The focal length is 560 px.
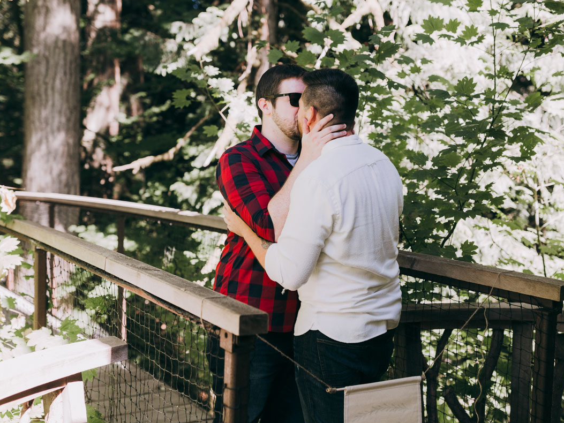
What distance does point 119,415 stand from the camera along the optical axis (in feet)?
10.9

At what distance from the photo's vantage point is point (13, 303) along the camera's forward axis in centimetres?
362

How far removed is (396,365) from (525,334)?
21.1 inches

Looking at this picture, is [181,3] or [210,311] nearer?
[210,311]

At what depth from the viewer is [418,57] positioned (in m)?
5.96

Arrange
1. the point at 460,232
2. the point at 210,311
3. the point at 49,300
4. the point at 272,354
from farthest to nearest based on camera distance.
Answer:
the point at 460,232 > the point at 49,300 > the point at 272,354 > the point at 210,311

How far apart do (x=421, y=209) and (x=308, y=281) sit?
155 cm

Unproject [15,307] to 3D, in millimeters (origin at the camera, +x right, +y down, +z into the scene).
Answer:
(-1991, 720, 4308)

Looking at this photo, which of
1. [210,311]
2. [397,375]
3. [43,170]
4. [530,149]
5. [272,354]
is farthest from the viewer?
[43,170]

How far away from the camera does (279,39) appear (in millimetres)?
7913

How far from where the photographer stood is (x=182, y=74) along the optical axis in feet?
13.1

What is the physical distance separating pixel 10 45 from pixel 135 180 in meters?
3.11

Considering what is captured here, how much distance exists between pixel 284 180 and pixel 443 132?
5.02 feet

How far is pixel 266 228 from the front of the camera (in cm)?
175

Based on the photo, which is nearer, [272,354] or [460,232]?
[272,354]

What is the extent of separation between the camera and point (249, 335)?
1399 mm

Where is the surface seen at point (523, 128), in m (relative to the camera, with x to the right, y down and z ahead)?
(1.29, -0.44, 2.96)

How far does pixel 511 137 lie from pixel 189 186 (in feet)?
16.5

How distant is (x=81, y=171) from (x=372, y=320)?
25.0 feet

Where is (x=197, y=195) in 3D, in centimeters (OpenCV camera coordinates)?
(-109, -21, 731)

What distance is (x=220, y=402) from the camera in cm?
183

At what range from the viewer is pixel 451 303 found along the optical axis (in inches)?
89.4

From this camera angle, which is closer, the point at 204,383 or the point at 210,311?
the point at 210,311
